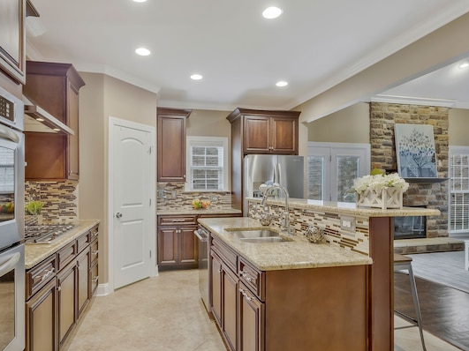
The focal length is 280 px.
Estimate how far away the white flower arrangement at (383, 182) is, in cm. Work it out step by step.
Opposite edges: (353, 185), (408, 184)
Real span ≈ 34.4 cm
Span in pixels = √((408 − 353)² + (185 − 184)²) = 55 px
Depth = focal length × real span ÷ span in pixels = 280 × 34.4 ÷ 55 = 175.1 cm
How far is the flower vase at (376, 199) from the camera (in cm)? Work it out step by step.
Opposite edges: (356, 199), (403, 197)
Real span ≈ 28.4 cm
Span in pixels = √((403 − 356)² + (199 − 197)²) = 47 px
Depth = focal length × real span ÷ span in pixels = 280 × 28.4 ÷ 47 = 169.2 cm
